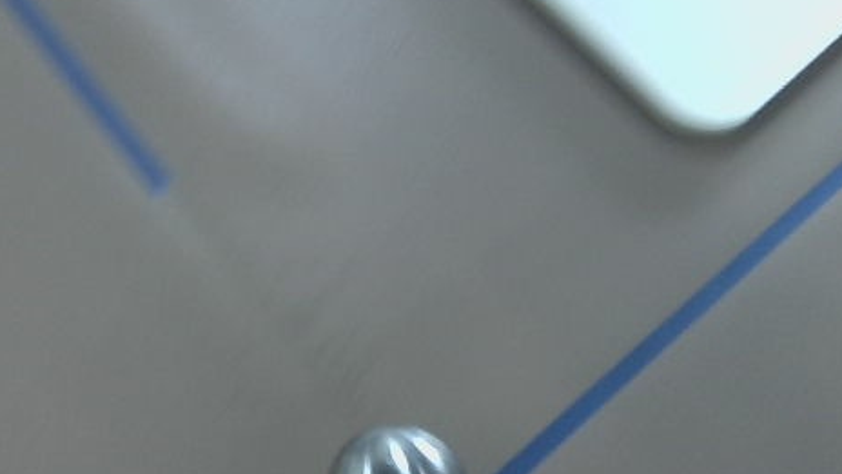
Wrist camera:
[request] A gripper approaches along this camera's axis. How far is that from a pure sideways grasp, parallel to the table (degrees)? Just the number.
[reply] 64
